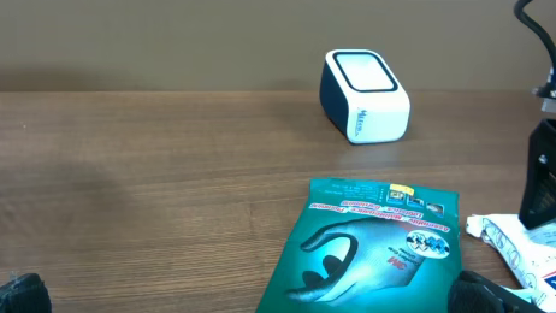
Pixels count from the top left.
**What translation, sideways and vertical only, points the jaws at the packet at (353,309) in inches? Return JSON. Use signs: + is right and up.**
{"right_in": 2.7, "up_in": -5.3}

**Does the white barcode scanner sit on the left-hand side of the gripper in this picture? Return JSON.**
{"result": false}

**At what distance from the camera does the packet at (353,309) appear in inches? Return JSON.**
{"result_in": 10.2}

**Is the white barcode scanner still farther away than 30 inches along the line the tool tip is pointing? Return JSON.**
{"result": false}

